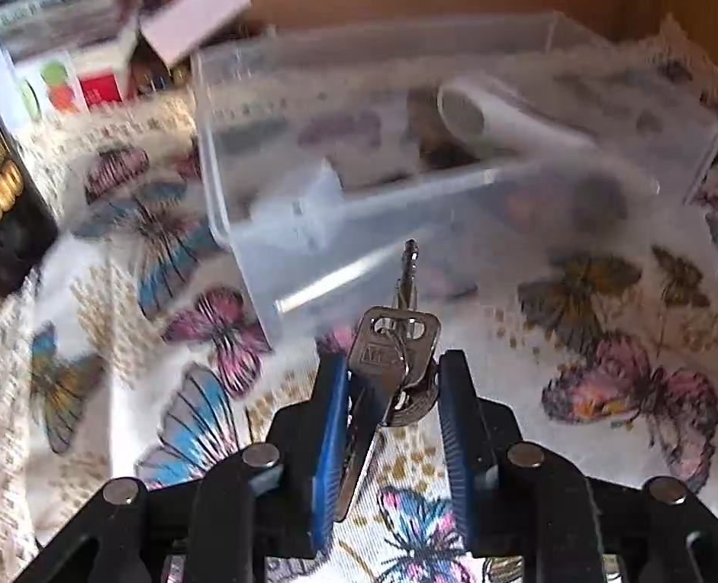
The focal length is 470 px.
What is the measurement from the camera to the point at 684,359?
182 millimetres

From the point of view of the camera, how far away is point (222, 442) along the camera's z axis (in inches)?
6.65

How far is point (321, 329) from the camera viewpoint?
0.201 metres

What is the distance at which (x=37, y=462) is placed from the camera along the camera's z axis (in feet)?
0.512

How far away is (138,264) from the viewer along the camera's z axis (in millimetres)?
220

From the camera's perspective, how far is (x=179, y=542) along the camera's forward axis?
0.229ft

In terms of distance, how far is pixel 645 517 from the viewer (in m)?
0.060

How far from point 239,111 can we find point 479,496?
27.8 cm

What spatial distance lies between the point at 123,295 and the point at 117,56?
145mm

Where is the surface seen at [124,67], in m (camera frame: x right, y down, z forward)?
(-0.149, -0.135, 0.240)

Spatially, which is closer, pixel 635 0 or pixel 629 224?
pixel 629 224

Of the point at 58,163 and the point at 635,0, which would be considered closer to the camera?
the point at 58,163

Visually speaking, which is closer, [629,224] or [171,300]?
[171,300]

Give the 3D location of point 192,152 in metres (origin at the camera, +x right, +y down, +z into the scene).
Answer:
(-0.107, -0.086, 0.275)

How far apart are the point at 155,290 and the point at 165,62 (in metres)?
0.159

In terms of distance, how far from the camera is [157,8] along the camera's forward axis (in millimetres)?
240

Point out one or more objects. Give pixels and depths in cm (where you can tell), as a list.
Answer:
- butterfly tablecloth [615, 397]: 17.5 cm
- clear plastic bin [455, 168]

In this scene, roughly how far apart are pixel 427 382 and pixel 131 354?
13.8 cm
